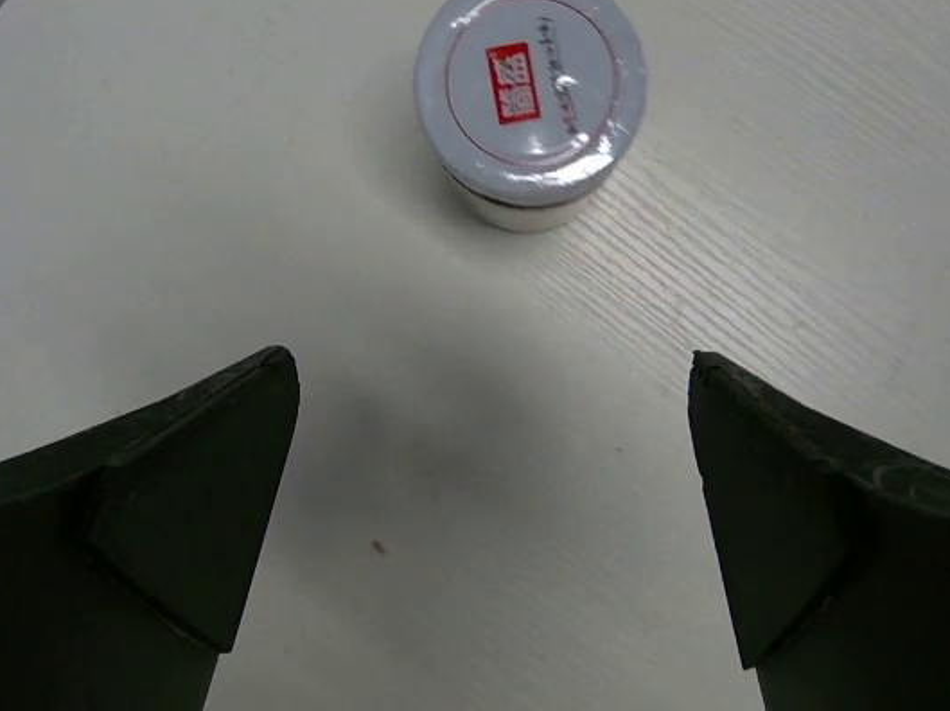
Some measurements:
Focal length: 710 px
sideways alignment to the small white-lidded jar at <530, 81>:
0.009 meters to the right
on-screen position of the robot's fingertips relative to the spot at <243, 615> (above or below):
above
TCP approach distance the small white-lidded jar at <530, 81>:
0.075 meters
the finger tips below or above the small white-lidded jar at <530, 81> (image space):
below
